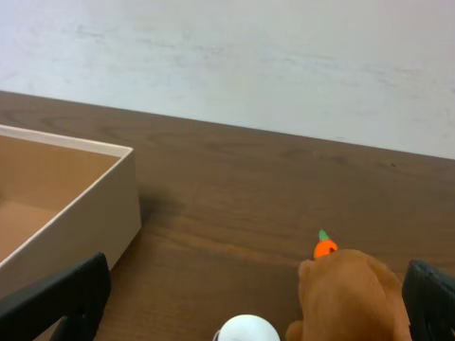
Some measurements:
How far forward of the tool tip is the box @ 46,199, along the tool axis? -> Approximately 8.8 inches.
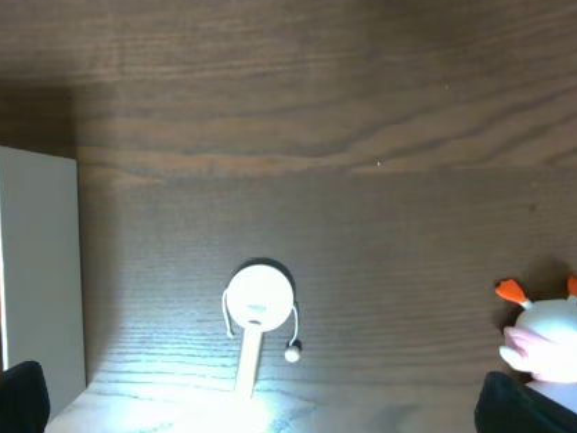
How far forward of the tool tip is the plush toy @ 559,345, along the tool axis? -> Approximately 6.7 inches.
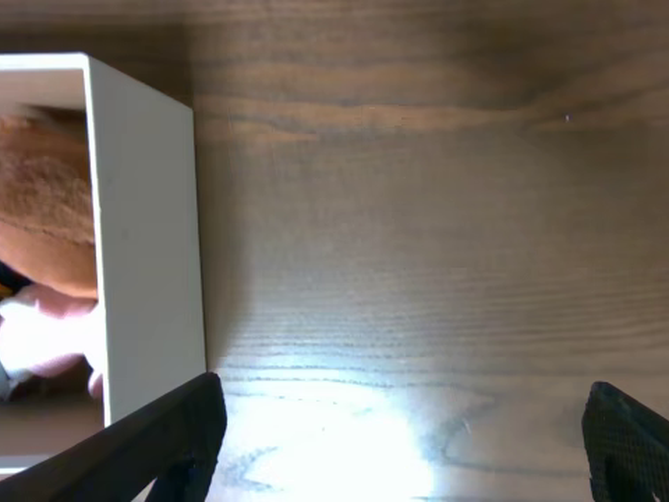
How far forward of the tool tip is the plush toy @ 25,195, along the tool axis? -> Approximately 5.0 inches.
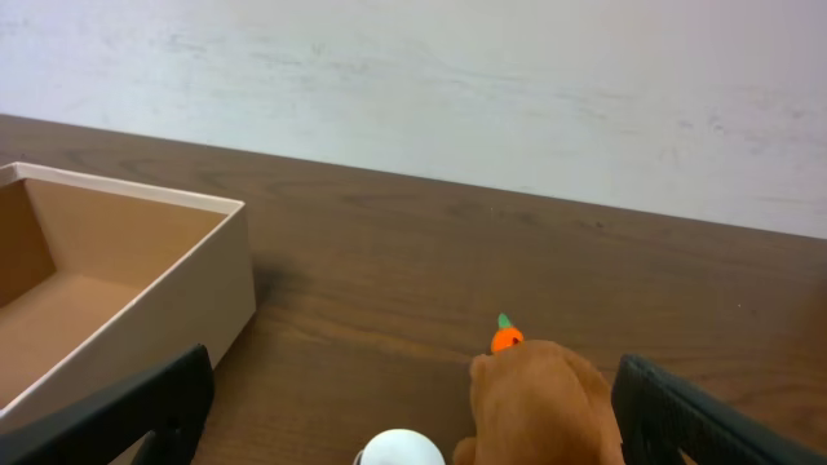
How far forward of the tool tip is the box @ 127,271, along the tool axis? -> Approximately 8.8 inches.
